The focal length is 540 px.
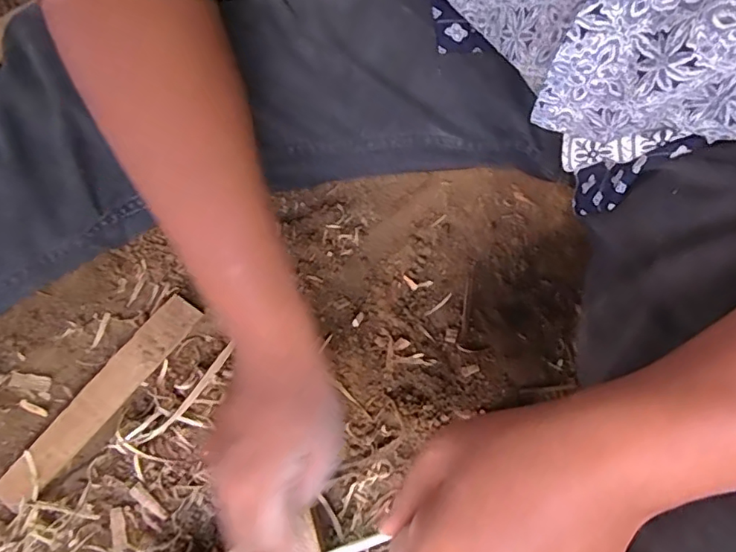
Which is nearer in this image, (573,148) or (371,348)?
(573,148)

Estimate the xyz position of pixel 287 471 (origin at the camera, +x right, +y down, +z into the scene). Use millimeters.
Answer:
(-45, 109, 303)

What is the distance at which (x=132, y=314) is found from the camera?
0.469m

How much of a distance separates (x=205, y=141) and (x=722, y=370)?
0.253 meters

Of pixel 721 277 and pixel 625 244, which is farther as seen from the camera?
pixel 625 244

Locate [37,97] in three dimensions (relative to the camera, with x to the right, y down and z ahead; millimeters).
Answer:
(-208, -113, 344)

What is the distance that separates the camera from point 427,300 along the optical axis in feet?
1.465

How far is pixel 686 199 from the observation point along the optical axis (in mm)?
292

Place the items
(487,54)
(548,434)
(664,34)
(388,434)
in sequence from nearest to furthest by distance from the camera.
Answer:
(664,34) < (548,434) < (487,54) < (388,434)

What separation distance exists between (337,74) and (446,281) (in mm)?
187

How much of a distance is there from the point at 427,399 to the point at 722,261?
220mm

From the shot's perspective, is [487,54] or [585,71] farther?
[487,54]

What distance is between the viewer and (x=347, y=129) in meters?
0.383

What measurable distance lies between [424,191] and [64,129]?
0.290m

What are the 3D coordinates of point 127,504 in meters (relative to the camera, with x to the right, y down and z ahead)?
(-0.182, 0.173, 0.413)

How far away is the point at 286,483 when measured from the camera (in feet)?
0.994

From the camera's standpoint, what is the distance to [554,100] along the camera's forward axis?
0.886ft

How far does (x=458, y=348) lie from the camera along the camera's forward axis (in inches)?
16.58

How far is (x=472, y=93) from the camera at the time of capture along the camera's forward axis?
37.6 centimetres

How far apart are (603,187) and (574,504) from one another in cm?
21.0

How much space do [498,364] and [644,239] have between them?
0.486ft

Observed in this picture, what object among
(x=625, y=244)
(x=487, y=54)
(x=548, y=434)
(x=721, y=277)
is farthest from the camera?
(x=487, y=54)

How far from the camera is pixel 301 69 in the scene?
355 mm
